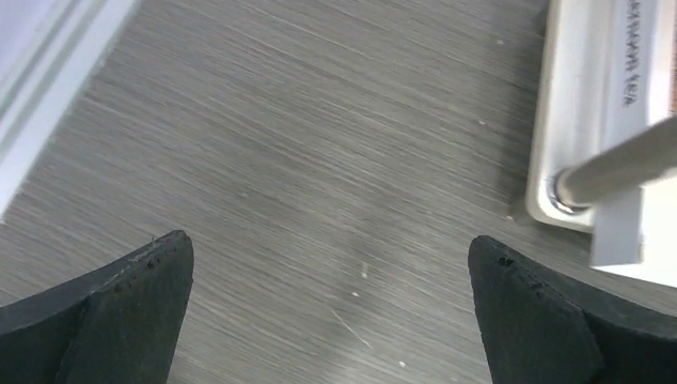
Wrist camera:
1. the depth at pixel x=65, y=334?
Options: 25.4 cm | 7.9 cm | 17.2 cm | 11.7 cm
7.9 cm
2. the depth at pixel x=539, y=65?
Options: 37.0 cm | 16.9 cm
37.0 cm
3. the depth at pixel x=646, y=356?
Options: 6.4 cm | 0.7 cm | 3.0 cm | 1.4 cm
6.4 cm
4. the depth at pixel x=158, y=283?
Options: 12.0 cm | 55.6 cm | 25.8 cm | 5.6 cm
12.0 cm
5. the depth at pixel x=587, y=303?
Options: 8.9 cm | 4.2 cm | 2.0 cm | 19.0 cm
8.9 cm
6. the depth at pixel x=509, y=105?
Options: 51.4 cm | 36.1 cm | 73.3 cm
36.1 cm
